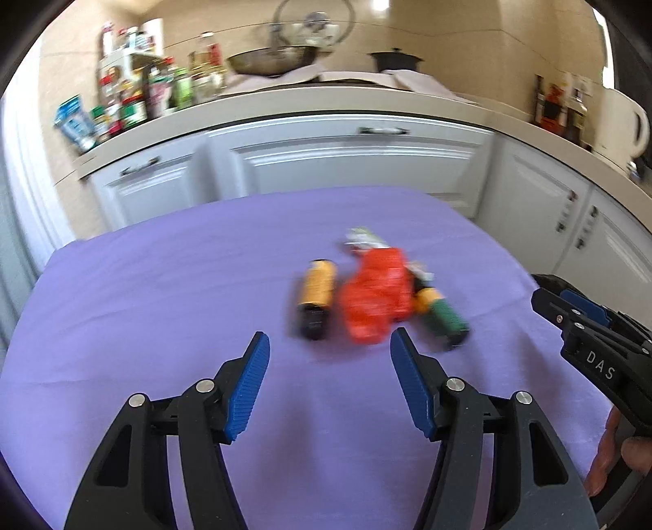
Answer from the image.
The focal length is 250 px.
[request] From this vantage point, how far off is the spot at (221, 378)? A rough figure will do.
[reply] 8cm
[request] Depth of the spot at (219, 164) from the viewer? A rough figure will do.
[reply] 47cm
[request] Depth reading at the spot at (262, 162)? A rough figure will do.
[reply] 50cm
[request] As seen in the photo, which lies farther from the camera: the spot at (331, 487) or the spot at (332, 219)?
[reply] the spot at (332, 219)
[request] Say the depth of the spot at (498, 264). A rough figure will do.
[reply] 24cm
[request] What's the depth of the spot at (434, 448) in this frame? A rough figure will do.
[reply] 12cm
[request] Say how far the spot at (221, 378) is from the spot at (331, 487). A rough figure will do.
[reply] 10cm
